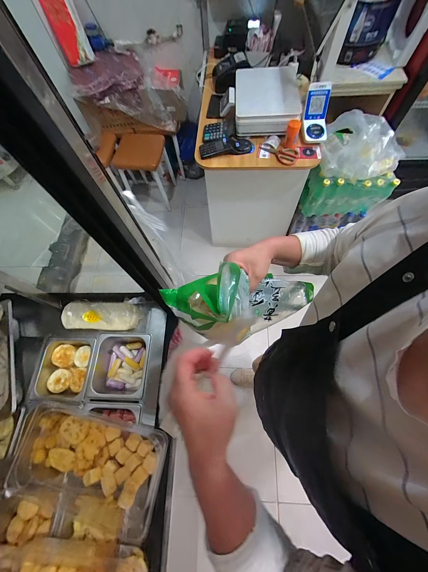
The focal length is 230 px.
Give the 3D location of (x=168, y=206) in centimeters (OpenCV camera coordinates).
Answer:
(-36.5, -63.7, 184.4)

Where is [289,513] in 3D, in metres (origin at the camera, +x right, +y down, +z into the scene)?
(0.342, 1.027, 1.026)

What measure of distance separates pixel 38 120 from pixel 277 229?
1393mm

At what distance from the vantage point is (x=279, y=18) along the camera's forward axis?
0.91 meters

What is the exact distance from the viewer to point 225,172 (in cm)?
99.6

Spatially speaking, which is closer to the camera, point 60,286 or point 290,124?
point 290,124

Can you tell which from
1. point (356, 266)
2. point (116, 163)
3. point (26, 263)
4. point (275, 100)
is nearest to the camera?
point (356, 266)

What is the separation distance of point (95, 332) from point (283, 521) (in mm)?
1159

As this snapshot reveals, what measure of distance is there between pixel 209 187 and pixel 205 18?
101.3cm

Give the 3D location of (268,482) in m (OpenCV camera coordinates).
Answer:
(0.266, 0.948, 1.100)

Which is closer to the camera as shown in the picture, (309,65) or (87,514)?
(87,514)

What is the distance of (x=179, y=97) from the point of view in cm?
146.5

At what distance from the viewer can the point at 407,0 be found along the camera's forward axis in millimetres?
921

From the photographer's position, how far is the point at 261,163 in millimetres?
926

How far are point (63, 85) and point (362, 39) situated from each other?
1.57 meters

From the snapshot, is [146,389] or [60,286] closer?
[146,389]

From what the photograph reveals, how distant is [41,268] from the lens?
150.9 centimetres

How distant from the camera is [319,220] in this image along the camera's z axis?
1.27 metres

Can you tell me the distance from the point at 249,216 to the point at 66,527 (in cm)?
138.7

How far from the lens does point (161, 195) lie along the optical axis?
188.6cm

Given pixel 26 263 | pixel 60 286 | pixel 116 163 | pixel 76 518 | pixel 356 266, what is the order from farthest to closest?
pixel 26 263, pixel 116 163, pixel 60 286, pixel 76 518, pixel 356 266

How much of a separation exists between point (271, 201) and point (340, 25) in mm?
640

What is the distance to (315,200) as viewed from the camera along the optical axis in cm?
109.0
